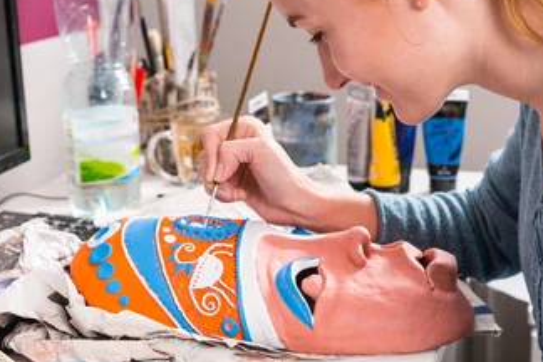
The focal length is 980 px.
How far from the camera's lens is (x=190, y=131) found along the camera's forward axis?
141cm

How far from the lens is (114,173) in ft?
4.07

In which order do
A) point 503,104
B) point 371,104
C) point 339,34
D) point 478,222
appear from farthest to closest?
1. point 503,104
2. point 371,104
3. point 478,222
4. point 339,34

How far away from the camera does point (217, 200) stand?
1.14m

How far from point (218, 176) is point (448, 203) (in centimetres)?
27

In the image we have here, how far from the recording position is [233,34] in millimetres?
1820

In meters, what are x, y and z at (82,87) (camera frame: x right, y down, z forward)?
(-0.26, -0.13, 1.39)

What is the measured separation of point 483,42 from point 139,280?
368 mm

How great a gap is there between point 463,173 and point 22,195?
2.19 ft

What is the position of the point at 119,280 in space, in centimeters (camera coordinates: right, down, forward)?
(-14, 9, 89)

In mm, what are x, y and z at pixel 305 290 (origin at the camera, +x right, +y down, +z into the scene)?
(31, 100, 889)

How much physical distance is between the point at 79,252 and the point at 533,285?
0.42 metres

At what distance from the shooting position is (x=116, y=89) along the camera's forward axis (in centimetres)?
138

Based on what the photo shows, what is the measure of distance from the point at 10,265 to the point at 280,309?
1.00ft

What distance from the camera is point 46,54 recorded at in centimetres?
150

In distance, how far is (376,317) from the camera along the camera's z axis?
0.89m

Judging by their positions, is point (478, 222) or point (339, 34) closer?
point (339, 34)

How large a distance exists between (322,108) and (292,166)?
0.37 m

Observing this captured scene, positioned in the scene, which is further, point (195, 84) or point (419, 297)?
point (195, 84)

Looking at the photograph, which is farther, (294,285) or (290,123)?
(290,123)

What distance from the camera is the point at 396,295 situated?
0.90m

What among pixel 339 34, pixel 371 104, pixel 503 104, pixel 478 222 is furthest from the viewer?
pixel 503 104

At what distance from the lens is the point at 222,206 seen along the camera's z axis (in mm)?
1195
